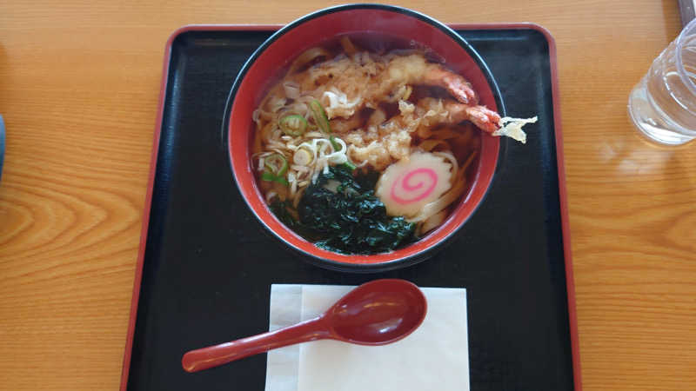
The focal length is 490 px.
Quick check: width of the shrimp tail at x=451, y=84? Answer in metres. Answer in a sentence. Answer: A grasp on the shrimp tail at x=451, y=84 requires a jaw opening of about 0.013 metres.
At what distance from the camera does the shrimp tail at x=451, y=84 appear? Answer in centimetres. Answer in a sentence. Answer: The camera is separated from the shrimp tail at x=451, y=84 by 32.5 centimetres.
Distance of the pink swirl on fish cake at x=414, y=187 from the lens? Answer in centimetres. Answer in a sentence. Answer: The pink swirl on fish cake at x=414, y=187 appears at a camera distance of 33.8 centimetres.
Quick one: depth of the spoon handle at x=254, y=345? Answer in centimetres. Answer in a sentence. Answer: The spoon handle at x=254, y=345 has a depth from the camera of 30.0 centimetres.
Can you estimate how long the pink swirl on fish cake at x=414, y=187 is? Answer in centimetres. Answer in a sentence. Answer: Physically, the pink swirl on fish cake at x=414, y=187 is about 3.5 centimetres in length.
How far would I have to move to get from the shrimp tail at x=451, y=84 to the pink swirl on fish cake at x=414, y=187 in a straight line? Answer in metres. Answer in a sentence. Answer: The straight-line distance between the shrimp tail at x=451, y=84 and the pink swirl on fish cake at x=414, y=187 is 0.073 metres.
